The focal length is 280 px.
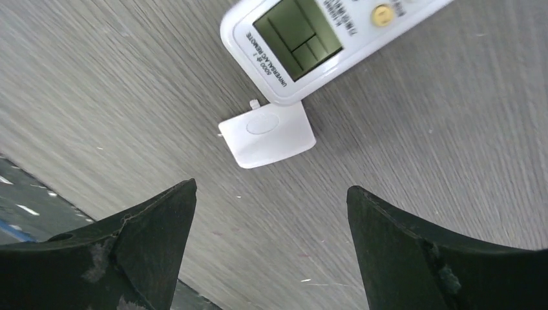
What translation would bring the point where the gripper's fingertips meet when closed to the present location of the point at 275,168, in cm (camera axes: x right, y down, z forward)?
(0.3, -0.9, 3.0)

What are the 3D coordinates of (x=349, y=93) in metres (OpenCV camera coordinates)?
(0.040, -0.033, 0.151)

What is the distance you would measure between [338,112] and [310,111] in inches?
0.61

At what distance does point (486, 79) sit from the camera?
0.144 metres

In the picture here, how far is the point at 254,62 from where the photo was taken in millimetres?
121

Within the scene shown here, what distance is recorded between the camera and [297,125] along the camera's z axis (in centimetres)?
15.6

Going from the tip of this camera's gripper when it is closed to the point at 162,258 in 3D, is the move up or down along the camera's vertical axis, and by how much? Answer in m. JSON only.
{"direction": "down", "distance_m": 0.022}

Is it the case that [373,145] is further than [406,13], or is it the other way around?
[373,145]

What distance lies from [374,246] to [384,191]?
91mm

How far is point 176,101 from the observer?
0.508 feet

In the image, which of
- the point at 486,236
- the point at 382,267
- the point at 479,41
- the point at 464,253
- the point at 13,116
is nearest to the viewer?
the point at 464,253

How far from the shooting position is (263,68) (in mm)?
123

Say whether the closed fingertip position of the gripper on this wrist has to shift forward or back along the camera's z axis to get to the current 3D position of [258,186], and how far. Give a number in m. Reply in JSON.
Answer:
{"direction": "forward", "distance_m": 0.039}

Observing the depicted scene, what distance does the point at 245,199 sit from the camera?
195 mm

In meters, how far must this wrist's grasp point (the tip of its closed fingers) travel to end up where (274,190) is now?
0.041

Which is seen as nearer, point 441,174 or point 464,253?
point 464,253

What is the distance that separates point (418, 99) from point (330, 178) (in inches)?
2.73

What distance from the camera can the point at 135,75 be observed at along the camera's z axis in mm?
147

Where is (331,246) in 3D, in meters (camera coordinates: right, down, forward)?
(0.044, 0.072, 0.221)

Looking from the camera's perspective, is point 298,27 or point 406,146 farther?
point 406,146

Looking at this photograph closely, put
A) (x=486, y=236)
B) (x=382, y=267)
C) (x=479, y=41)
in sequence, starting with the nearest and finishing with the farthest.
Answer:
(x=382, y=267), (x=479, y=41), (x=486, y=236)

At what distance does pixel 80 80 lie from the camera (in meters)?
0.149

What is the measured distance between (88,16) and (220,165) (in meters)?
0.102

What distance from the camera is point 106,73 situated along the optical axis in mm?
146

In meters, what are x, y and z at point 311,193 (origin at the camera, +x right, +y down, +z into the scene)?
(0.024, 0.025, 0.191)

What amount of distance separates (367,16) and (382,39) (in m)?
0.011

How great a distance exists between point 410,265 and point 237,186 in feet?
0.419
